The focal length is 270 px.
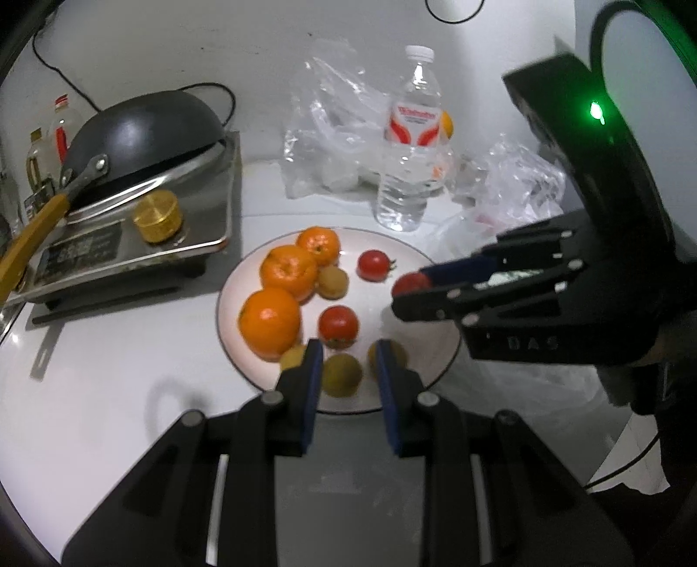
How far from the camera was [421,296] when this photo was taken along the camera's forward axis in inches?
5.61

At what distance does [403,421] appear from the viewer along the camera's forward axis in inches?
2.84

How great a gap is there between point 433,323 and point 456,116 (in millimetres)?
660

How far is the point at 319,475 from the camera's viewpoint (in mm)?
121

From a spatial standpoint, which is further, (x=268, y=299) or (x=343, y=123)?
(x=343, y=123)

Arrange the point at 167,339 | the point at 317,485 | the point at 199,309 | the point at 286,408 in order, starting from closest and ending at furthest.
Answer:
the point at 286,408 → the point at 317,485 → the point at 167,339 → the point at 199,309

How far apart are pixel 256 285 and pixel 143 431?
0.145m

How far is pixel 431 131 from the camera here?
0.241 m

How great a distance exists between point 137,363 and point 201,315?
0.240ft

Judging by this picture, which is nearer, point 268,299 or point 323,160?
point 268,299

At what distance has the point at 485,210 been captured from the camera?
0.288 meters

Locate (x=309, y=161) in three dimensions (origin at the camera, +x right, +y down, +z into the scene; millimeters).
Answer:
(-53, -170, 349)

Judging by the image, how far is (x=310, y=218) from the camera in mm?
335

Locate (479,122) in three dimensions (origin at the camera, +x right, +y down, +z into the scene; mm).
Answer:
(385, -460, 603)

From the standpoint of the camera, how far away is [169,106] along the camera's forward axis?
242 mm

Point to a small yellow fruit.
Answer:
[394, 354]

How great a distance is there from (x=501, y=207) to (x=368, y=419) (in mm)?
296

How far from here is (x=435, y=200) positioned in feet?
1.346
